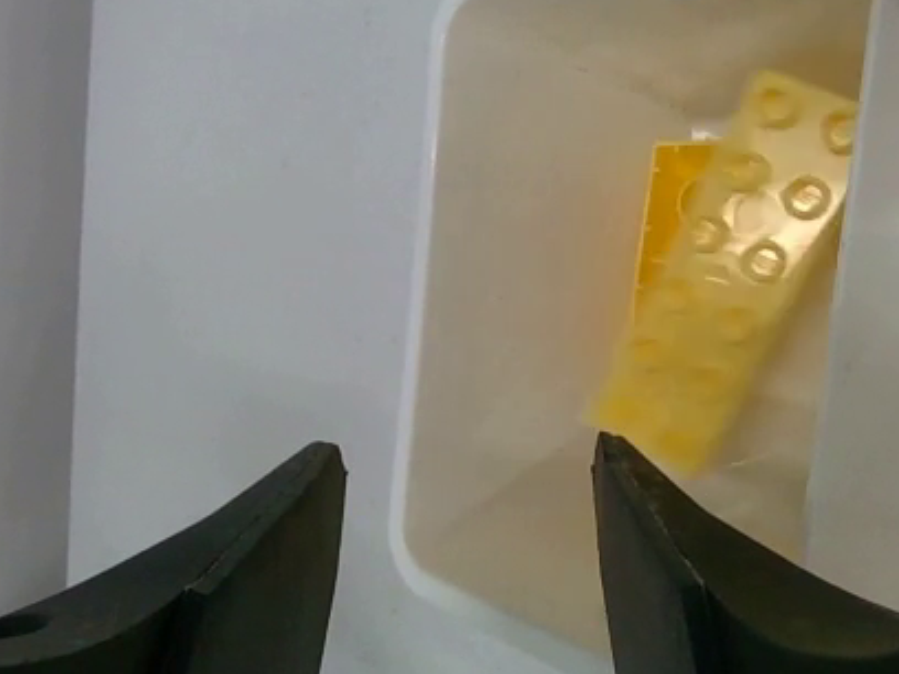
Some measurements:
> Is the yellow lego at x=761, y=223 closest to the left or right edge of the photo?
right
> Which vertical rule-of-thirds line is the yellow lego at x=761, y=223 farther from: left or right?
left
